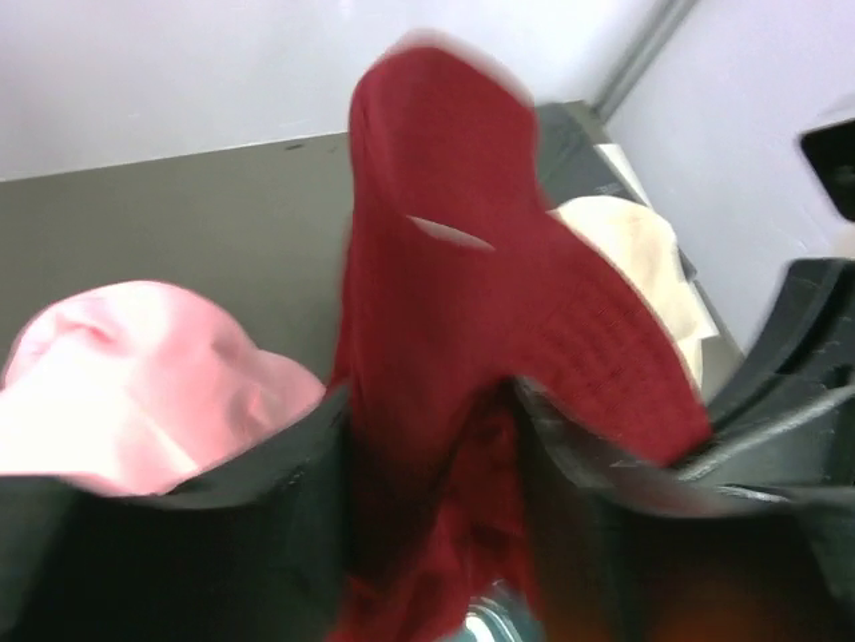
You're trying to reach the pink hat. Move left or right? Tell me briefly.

left

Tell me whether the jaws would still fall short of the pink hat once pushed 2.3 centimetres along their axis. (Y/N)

Y

